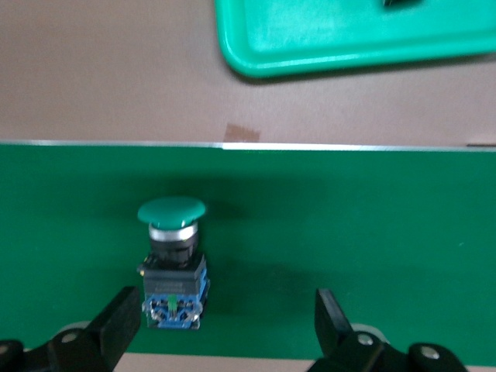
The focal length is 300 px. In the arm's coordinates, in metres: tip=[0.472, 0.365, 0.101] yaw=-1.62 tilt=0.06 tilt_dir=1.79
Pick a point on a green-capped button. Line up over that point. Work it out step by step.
Green-capped button: at (171, 212)
Where the gripper would land: (235, 271)
Error right in the picture ≈ -0.035 m
Error up in the picture ≈ 0.044 m
Picture right, in the arm's axes = (cos(yaw), sin(yaw)) = (cos(-1.62), sin(-1.62)) = (-0.049, -0.999)
Picture up, in the arm's axes = (-sin(yaw), cos(yaw)) = (0.999, -0.049)
Move = error right × picture right + error up × picture up = -0.035 × (-0.049, -0.999) + 0.044 × (0.999, -0.049) = (0.046, 0.033) m
Goal = tip + move = (0.472, 0.365) + (0.046, 0.033) = (0.518, 0.398) m
Length of the move = √(0.046² + 0.033²) = 0.057 m
Lined up to begin with (within 0.02 m)? 0.057 ≥ 0.02, so no
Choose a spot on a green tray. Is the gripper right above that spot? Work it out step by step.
Green tray: at (269, 38)
Where the gripper would land: (235, 271)
Error right in the picture ≈ 0.024 m
Error up in the picture ≈ 0.168 m
Picture right, in the arm's axes = (cos(yaw), sin(yaw)) = (cos(-1.62), sin(-1.62)) = (-0.049, -0.999)
Picture up, in the arm's axes = (-sin(yaw), cos(yaw)) = (0.999, -0.049)
Move = error right × picture right + error up × picture up = 0.024 × (-0.049, -0.999) + 0.168 × (0.999, -0.049) = (0.167, -0.032) m
Goal = tip + move = (0.472, 0.365) + (0.167, -0.032) = (0.639, 0.333) m
Length of the move = √(0.167² + (-0.032)²) = 0.170 m
Lined up (within 0.02 m)? 0.170 ≥ 0.02, so no
